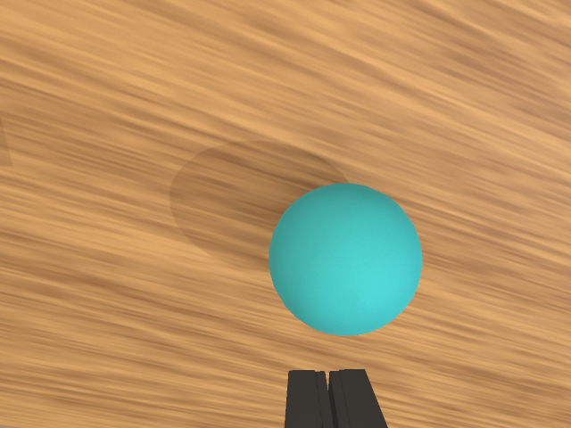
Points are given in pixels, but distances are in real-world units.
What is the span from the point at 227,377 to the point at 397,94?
0.607 feet

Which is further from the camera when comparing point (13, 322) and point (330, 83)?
point (13, 322)

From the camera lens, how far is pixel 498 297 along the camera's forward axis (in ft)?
0.862

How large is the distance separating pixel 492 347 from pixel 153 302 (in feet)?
0.667

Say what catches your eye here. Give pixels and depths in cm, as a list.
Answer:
- ball (345, 259): 17.0 cm

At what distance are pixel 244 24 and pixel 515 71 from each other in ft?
0.405

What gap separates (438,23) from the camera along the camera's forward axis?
0.196m

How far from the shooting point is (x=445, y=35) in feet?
0.650

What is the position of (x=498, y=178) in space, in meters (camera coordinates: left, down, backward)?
(-0.107, -0.018, -0.230)

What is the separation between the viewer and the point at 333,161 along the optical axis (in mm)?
219

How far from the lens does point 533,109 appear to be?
0.216 m

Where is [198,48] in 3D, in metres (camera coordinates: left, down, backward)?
(0.037, -0.069, -0.192)

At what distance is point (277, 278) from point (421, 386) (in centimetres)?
15.6

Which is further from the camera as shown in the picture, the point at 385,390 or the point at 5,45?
the point at 385,390

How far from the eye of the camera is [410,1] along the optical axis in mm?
191

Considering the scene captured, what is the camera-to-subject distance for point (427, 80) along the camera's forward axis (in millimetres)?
206

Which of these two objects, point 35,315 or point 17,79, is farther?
point 35,315

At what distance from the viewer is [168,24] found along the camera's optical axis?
187mm
